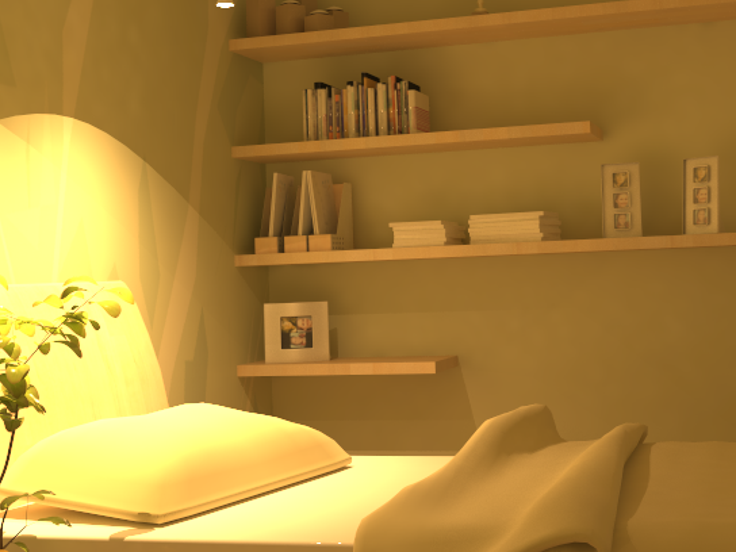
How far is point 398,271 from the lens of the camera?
455 centimetres

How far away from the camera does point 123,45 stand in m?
3.74

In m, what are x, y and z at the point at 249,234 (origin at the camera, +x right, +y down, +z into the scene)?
(-0.45, -0.16, 4.57)

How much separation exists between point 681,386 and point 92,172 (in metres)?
2.13

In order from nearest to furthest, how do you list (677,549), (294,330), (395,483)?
1. (677,549)
2. (395,483)
3. (294,330)

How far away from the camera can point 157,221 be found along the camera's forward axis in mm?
3915

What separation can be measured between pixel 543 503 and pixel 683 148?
2.36 metres

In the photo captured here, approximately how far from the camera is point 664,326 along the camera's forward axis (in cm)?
422

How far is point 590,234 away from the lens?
430cm

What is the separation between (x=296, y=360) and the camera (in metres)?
4.44

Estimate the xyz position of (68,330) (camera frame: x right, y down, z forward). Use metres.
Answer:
(-0.78, 0.14, 3.22)

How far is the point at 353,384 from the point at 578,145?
4.07ft

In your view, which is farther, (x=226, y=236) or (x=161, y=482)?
(x=226, y=236)

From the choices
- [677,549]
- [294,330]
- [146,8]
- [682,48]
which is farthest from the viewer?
[294,330]

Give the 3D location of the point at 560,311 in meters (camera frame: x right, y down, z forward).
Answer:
(0.70, 0.13, 4.34)

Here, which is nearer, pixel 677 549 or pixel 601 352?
pixel 677 549

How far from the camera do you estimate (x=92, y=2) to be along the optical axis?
11.7 feet

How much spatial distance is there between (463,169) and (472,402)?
861 mm

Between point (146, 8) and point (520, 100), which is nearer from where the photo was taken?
point (146, 8)

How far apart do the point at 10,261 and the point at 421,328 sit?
176 cm

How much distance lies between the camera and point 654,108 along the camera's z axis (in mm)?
4219

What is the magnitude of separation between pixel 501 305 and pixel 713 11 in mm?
1295

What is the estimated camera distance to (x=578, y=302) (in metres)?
4.32
